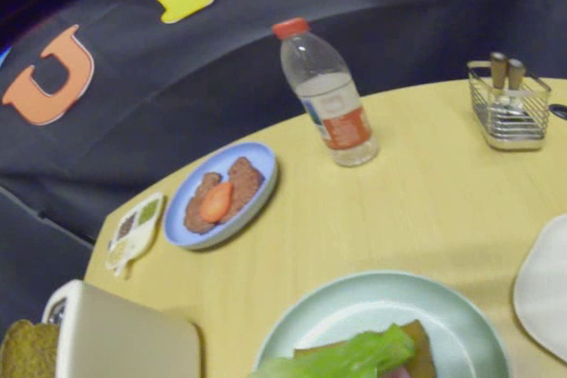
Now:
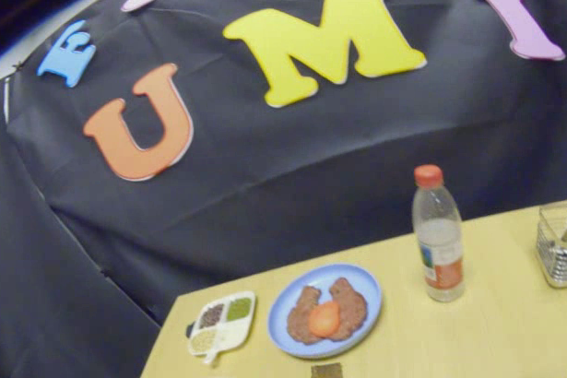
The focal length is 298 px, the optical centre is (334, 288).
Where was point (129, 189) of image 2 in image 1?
[45, 132]
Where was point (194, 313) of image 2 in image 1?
[114, 228]
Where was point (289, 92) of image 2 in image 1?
[184, 8]
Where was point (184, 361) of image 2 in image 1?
[103, 279]
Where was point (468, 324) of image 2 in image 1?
[380, 190]
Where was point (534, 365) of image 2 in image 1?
[468, 239]
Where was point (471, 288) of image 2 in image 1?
[387, 151]
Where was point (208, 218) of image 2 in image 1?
[120, 134]
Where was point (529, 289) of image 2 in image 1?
[464, 152]
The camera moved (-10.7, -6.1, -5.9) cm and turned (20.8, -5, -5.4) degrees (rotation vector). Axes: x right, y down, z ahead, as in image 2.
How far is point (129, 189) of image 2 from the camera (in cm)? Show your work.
Match in image 1: (45, 132)
Lens distortion: too large to triangulate
Depth by eye ≈ 59.7 cm
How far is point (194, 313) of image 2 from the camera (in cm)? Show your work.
Match in image 1: (114, 228)
Lens distortion: too large to triangulate
Depth by eye ≈ 66.1 cm
